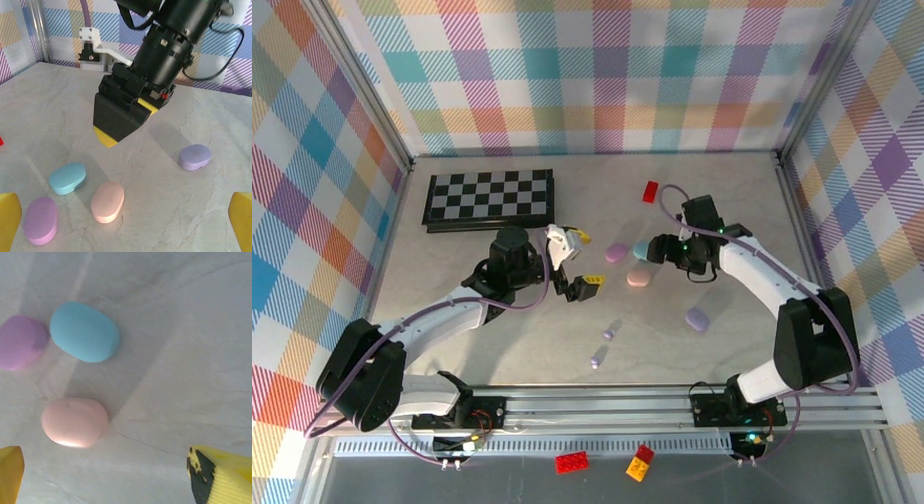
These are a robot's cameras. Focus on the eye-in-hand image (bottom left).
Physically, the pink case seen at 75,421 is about 6.2 cm in length.
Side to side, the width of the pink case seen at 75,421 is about 4.2 cm.
